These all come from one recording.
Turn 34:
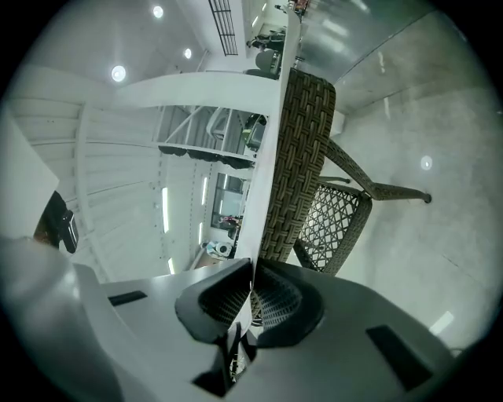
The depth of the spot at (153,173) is 2.36 m.
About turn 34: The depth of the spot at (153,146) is 2.09 m.
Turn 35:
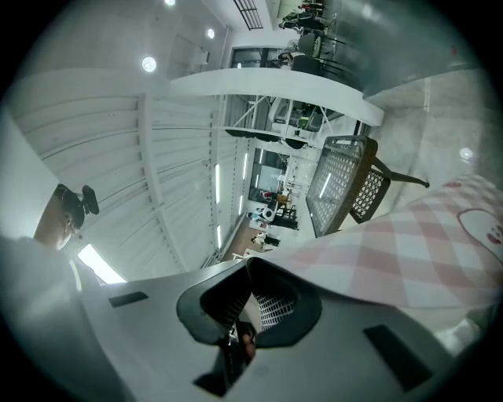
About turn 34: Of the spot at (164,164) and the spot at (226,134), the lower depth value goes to the spot at (226,134).
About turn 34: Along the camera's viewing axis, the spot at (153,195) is 2.49 m out.
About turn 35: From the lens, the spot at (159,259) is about 2.07 m away.
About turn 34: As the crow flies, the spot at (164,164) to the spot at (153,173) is 0.44 m.
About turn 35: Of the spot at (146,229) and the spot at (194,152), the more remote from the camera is the spot at (194,152).
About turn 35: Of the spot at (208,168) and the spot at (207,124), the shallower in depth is the spot at (207,124).
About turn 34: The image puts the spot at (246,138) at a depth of 1.12 m.
